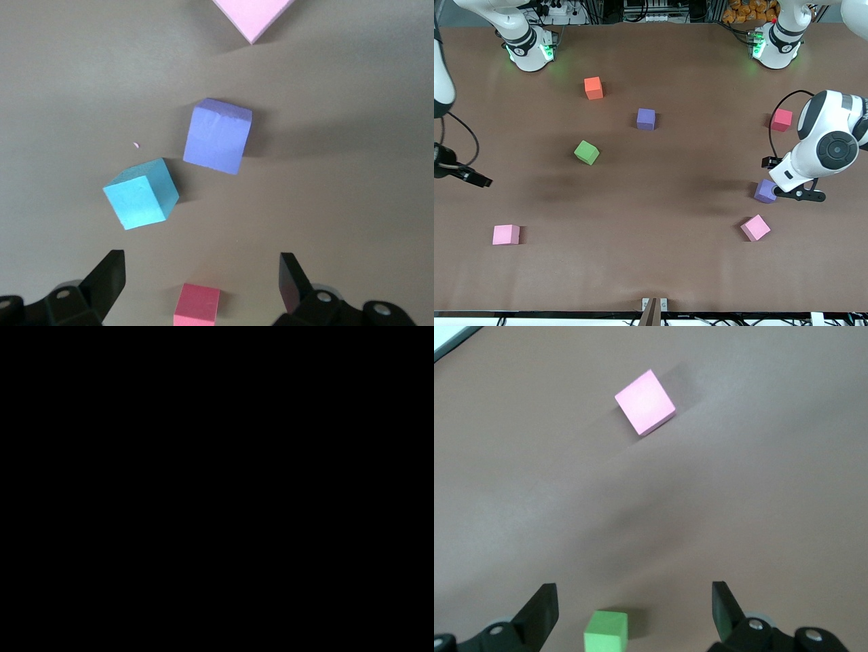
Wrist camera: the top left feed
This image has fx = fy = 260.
Estimate the distance between the camera and the purple block at (x=217, y=135).
0.266 metres

Looking at this photo, what's the depth of the adjacent light-blue cube at (x=141, y=194)?
0.305 metres

Could you tell me how far apart the purple block at (x=217, y=135) and the adjacent light-blue cube at (x=141, y=194) really are?
0.115 metres

